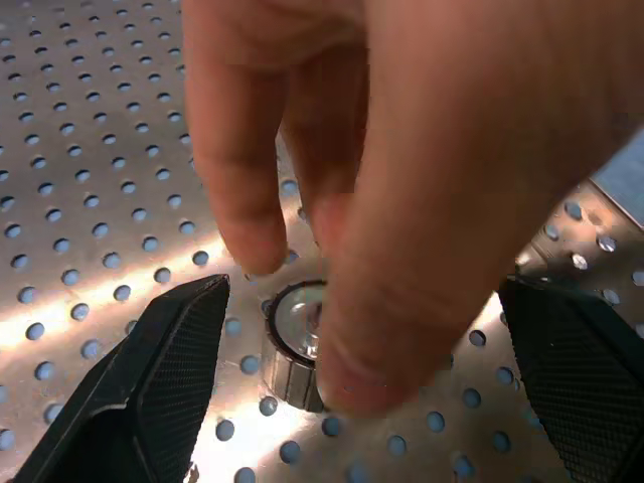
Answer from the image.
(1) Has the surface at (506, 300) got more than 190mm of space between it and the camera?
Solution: No
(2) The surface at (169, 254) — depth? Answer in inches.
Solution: 6.8in
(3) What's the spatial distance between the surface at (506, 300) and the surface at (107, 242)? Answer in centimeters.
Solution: 16.1cm
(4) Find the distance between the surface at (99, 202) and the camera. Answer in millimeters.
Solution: 184mm
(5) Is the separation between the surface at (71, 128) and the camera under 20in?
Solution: Yes
